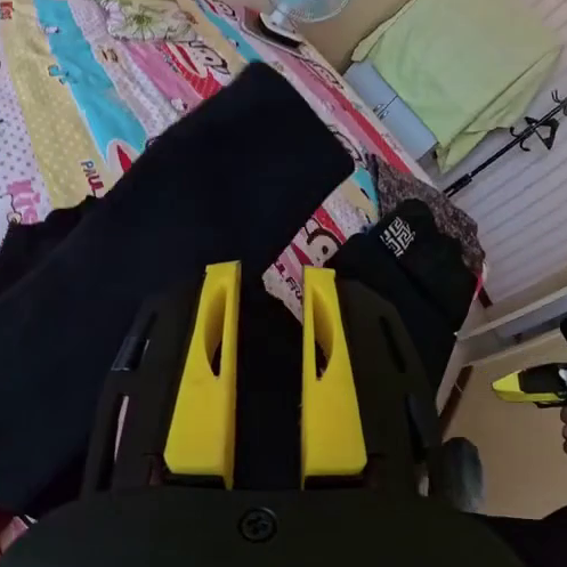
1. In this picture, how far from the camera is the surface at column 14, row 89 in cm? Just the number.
40.5
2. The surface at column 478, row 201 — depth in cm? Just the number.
219.3
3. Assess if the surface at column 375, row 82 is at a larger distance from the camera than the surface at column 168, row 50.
Yes
